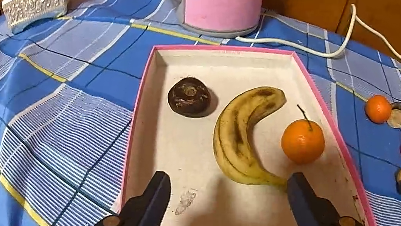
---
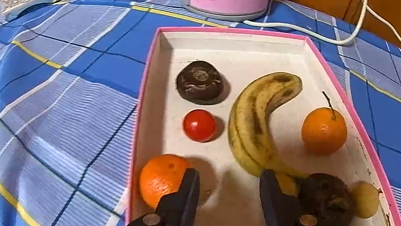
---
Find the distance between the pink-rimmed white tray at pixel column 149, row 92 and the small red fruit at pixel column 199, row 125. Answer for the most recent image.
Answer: 58 millimetres
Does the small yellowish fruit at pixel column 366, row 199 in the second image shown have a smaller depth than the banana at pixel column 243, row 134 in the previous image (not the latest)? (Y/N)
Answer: Y
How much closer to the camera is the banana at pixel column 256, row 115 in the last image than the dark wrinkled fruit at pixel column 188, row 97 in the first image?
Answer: 44 millimetres
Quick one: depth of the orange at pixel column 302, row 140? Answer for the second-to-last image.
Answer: 194 millimetres
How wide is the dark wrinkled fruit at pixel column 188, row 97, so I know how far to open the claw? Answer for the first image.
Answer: 43 millimetres
